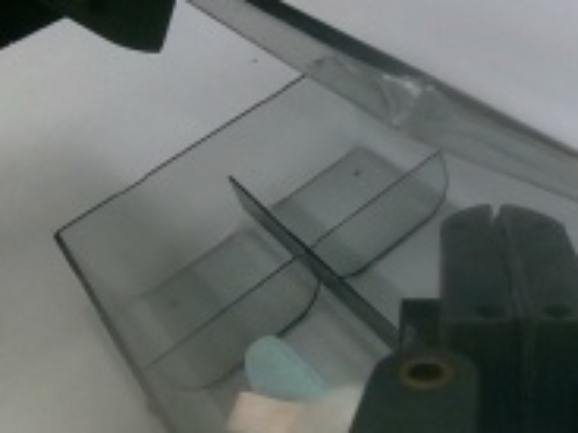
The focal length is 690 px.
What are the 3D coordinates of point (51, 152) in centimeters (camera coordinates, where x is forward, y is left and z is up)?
(39.3, 12.0, 3.4)

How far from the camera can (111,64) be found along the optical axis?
447mm

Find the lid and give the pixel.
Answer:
(557, 177)

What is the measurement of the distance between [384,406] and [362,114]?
0.235 meters

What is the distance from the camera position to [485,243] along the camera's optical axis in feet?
0.303

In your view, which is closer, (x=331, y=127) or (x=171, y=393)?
(x=171, y=393)

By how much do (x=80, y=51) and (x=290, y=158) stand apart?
24.9 cm

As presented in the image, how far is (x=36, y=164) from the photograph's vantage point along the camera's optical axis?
388 mm

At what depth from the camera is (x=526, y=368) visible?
0.073 metres

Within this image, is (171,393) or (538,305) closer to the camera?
(538,305)

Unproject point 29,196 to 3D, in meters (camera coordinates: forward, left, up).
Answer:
(0.367, 0.122, 0.010)

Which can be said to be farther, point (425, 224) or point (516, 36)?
point (516, 36)

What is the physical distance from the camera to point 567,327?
0.071 metres

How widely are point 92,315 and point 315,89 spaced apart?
123 mm

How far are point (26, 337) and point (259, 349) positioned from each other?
0.140m

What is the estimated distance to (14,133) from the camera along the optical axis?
424 millimetres

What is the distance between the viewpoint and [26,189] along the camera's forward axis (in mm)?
373

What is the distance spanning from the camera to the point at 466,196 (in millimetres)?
245
